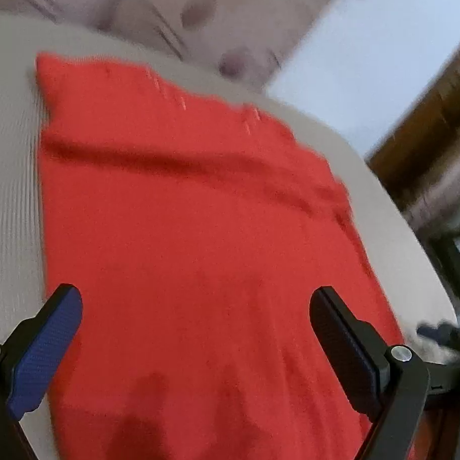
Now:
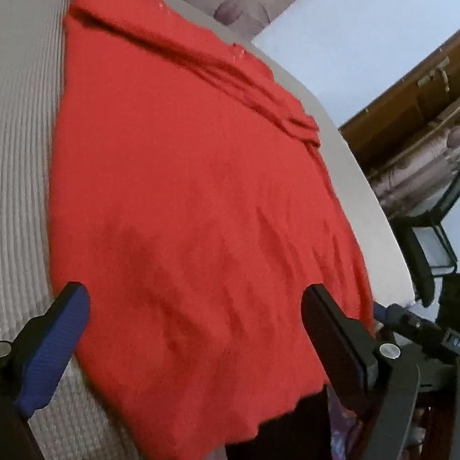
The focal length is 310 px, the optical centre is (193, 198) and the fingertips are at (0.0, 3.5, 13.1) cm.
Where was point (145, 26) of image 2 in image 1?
[134, 142]
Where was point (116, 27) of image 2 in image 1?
[99, 153]
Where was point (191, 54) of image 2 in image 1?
[192, 159]
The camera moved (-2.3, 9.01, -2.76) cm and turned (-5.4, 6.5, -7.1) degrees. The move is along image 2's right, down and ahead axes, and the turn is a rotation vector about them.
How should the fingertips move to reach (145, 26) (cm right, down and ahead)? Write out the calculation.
Match in image 1: (134, 142)
Lens distortion: too large to triangulate
Depth ≈ 28.0 cm
Right of the camera ≈ -5.0 cm
Down from the camera ≈ -17.6 cm
Offset = (right, down, depth) − fingertips = (-5.0, -17.6, 28.0) − (0.0, 3.5, 13.1) = (-5.0, -21.1, 14.9) cm
Between the fingers? no
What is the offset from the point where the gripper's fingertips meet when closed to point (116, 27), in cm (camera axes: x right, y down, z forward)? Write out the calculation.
Match in image 1: (99, 153)
Lens distortion: too large to triangulate
Depth ≈ 25.7 cm
Right of the camera ≈ -7.4 cm
Down from the camera ≈ -16.4 cm
Offset = (right, down, depth) − fingertips = (-7.4, -16.4, 25.7) − (0.0, 3.5, 13.1) = (-7.4, -19.9, 12.6) cm
Between the fingers? no
